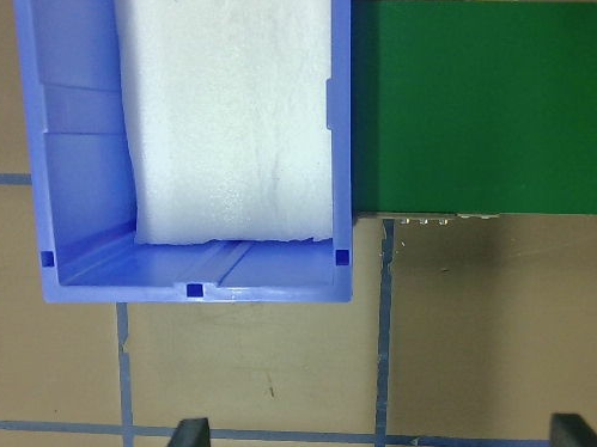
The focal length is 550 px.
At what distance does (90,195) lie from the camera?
410mm

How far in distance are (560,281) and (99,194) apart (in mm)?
388

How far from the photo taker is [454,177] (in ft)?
1.30

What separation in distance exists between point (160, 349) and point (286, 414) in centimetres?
13.2

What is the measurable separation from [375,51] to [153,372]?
0.35 metres

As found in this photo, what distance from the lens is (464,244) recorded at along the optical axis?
47.8 cm

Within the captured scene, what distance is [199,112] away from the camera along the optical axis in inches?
17.52

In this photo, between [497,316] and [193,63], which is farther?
[497,316]

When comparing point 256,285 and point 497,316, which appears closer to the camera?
point 256,285

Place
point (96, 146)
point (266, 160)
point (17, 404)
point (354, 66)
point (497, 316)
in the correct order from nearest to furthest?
point (354, 66) < point (96, 146) < point (266, 160) < point (497, 316) < point (17, 404)

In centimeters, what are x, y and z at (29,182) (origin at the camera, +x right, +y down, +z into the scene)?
(-23.7, -3.6, 50.5)

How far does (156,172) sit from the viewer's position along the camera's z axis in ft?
1.50

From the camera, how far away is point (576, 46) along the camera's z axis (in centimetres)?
37.6

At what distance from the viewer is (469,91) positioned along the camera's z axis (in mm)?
387

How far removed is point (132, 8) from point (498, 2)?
10.73 inches

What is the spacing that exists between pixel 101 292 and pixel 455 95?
276 millimetres

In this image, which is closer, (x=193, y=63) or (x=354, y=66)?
(x=354, y=66)

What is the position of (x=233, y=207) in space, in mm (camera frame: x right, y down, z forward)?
(-52, -13, 455)

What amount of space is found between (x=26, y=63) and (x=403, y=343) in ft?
1.20

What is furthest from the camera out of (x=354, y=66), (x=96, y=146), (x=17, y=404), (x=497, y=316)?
(x=17, y=404)

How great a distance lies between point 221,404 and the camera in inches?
20.70

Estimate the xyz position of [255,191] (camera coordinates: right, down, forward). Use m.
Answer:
(-0.035, -0.026, 0.451)

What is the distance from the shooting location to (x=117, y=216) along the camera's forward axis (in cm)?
44.9
